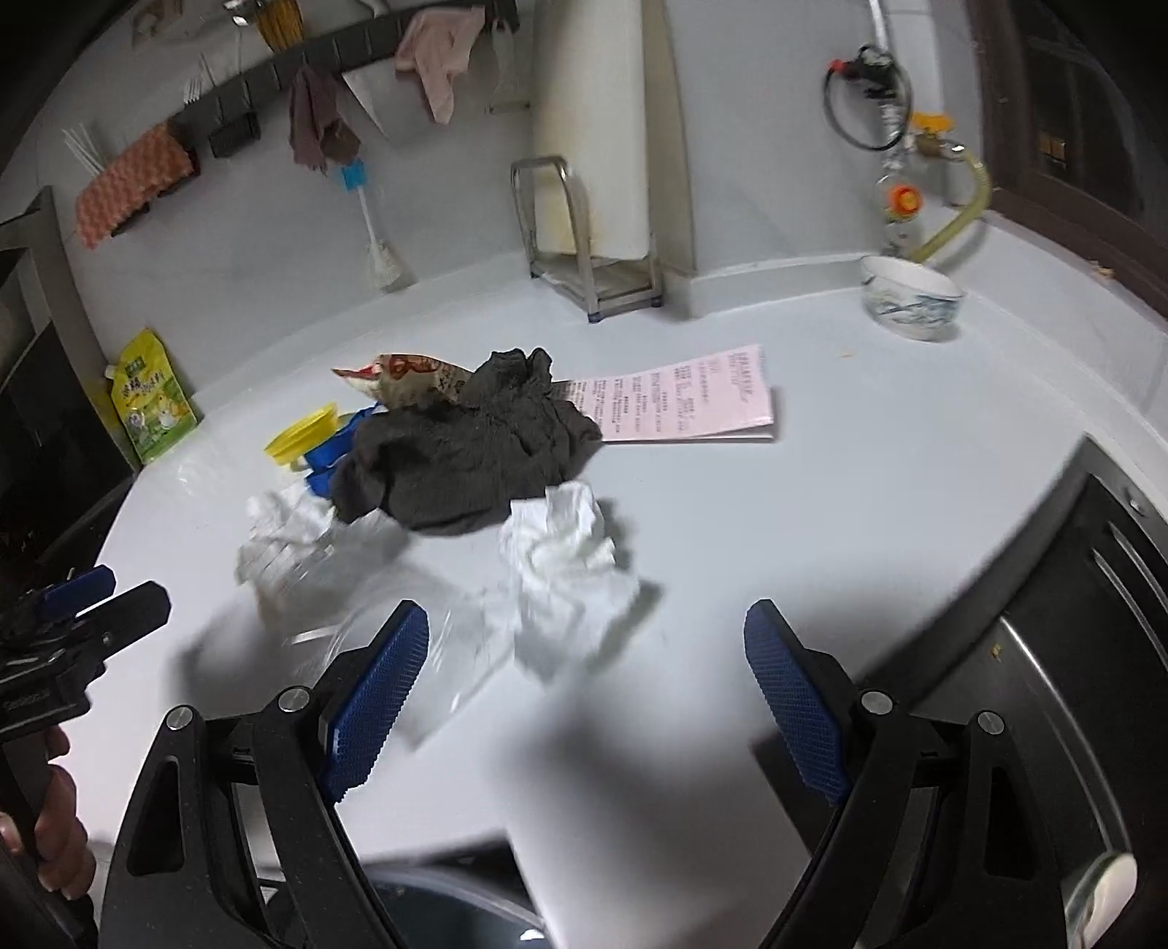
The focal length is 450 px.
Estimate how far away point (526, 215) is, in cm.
49.6
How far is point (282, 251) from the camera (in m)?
0.413
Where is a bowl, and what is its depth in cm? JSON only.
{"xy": [910, 298], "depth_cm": 29.7}
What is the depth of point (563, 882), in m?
0.114
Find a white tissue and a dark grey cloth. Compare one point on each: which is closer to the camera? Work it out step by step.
White tissue: at (566, 591), depth ≈ 19.0 cm
Dark grey cloth: at (444, 466), depth ≈ 21.1 cm
Depths: 19.0 < 21.1
Closer to the camera: white tissue
